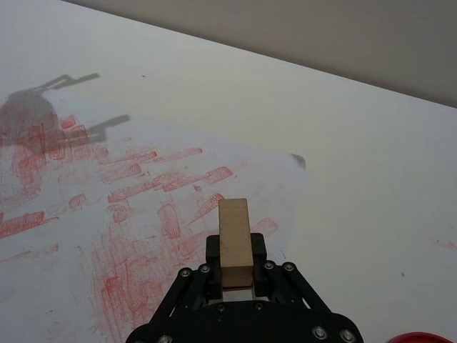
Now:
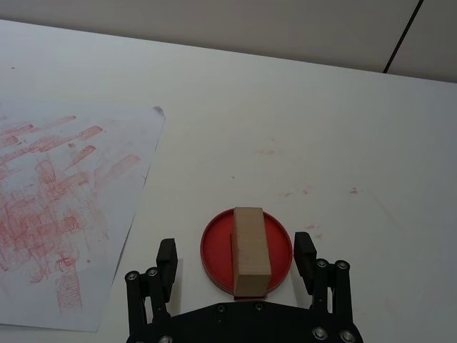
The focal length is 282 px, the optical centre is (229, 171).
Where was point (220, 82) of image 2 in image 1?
[368, 130]
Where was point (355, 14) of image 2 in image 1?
out of view
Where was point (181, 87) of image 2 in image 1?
[321, 130]
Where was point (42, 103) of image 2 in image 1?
[167, 125]
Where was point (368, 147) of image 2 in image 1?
out of view
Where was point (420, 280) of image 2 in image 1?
out of view
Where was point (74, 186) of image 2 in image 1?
[201, 249]
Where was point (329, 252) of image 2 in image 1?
out of view
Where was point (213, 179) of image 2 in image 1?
[371, 275]
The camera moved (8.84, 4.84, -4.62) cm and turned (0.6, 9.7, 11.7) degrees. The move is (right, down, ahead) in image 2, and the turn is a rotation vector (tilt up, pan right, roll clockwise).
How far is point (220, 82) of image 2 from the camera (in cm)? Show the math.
In image 1: (368, 130)
Lens distortion: small
With the camera's turn undone = (368, 130) rotated by (-0.6, -9.7, -11.7) degrees = (303, 115)
Shift in x = 303 - 220 = 83 px
Pixels from centre = 303 - 229 = 74 px
Depth = (focal length * move right - pixels from centre * move ahead) / shift = (282 * 8.84 - 74 * (-4.62)) / 83 = (2492.88 - (-341.88)) / 83 = 2834.76 / 83 = 34.2 cm
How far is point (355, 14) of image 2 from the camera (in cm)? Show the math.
In image 1: out of view, so can't triangulate
Depth ~ 36.9 cm
